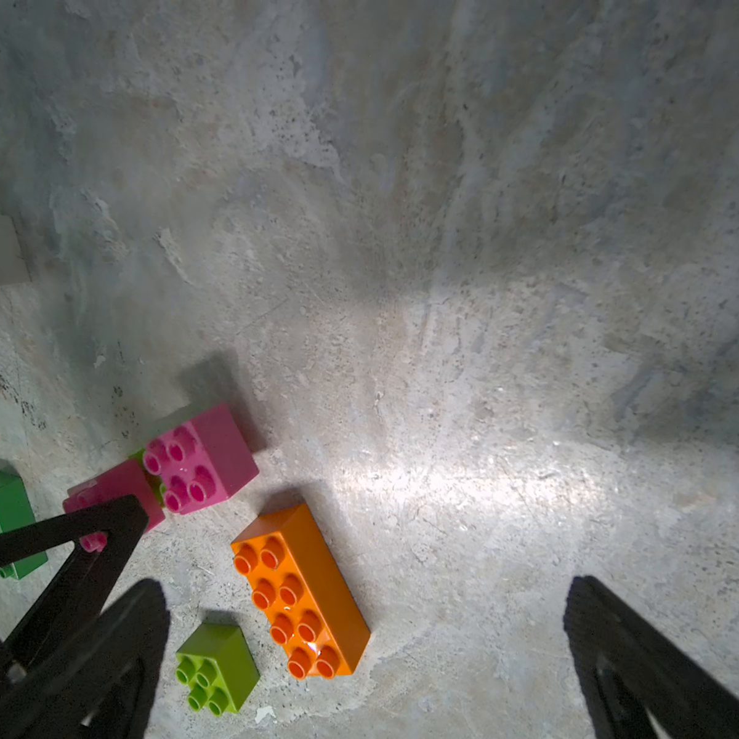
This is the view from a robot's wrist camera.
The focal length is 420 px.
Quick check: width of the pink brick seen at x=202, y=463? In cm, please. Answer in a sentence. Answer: The physical width of the pink brick seen at x=202, y=463 comes out to 4 centimeters.
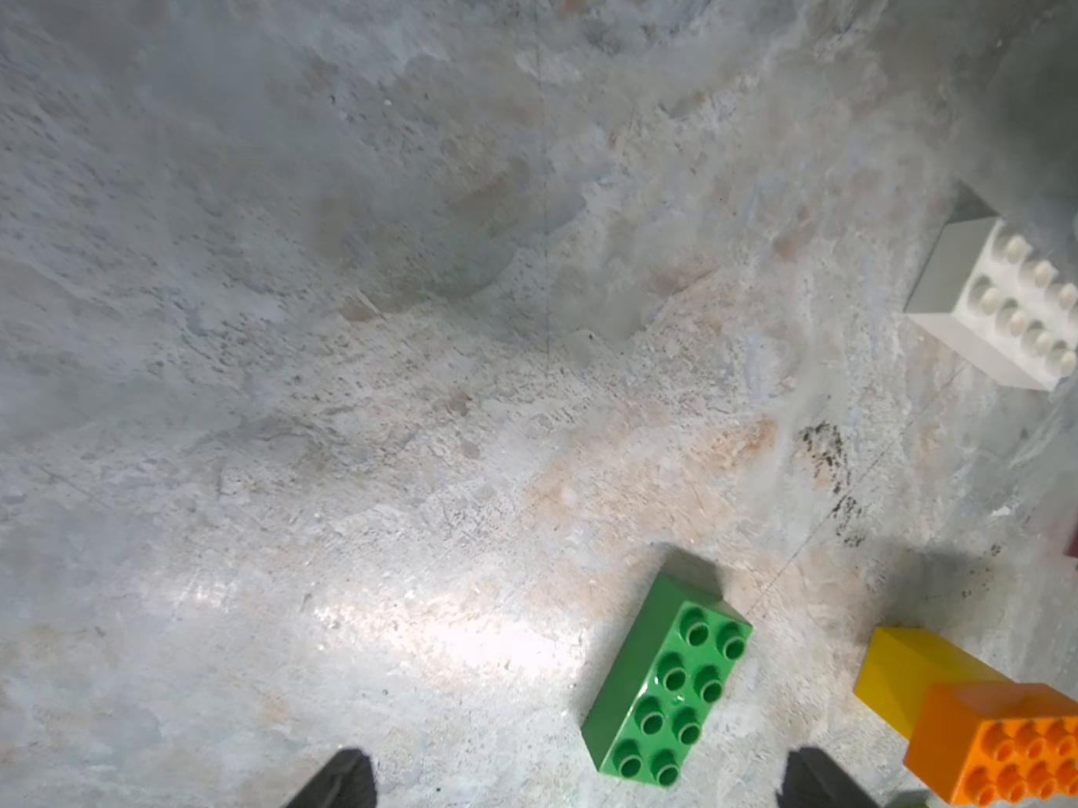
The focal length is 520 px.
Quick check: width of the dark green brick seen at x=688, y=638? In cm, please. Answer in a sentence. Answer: The physical width of the dark green brick seen at x=688, y=638 comes out to 4 centimeters.
